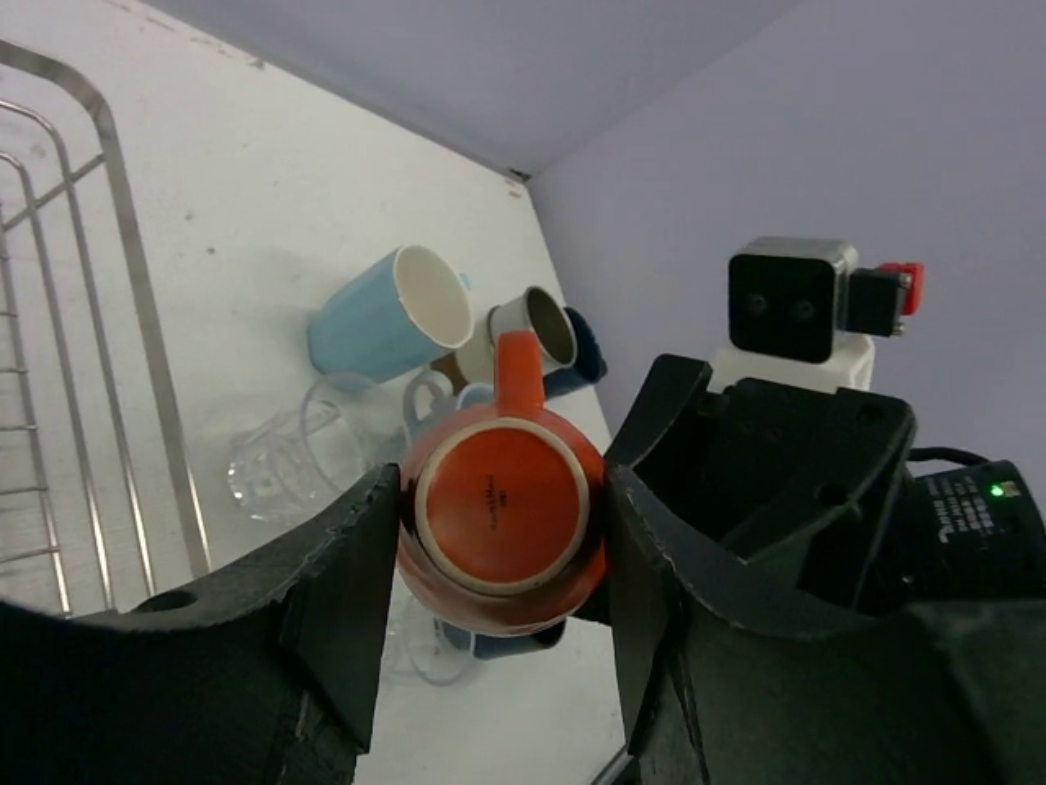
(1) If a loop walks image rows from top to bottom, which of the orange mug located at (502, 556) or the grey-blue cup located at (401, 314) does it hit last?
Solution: the orange mug
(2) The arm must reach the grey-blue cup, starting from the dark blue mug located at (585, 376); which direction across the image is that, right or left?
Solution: left
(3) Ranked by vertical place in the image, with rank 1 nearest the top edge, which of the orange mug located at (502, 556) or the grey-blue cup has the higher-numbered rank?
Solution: the orange mug
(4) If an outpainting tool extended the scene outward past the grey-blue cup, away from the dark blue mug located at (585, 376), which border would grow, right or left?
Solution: left
